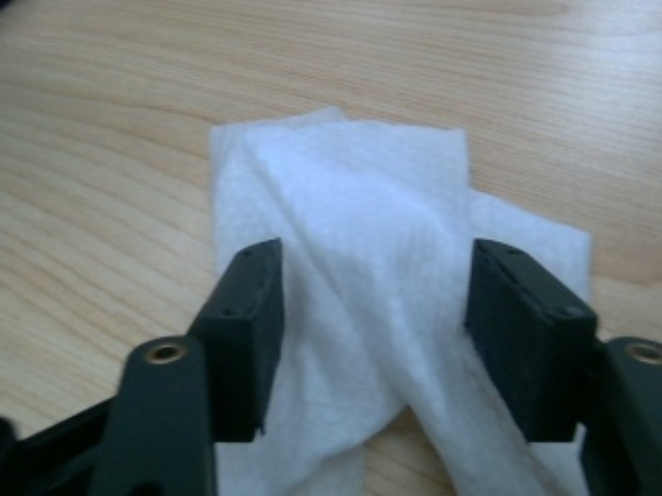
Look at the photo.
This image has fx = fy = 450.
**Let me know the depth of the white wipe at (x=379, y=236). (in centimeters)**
~10.0 centimeters.

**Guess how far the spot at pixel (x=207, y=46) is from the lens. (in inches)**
~7.1 inches.

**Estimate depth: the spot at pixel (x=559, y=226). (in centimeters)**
~11.5 centimeters.

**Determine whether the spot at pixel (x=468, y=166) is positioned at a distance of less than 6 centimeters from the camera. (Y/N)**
N.

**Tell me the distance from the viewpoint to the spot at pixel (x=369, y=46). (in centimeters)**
~16.9 centimeters.

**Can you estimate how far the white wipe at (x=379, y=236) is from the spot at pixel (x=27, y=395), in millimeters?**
~98 millimeters.

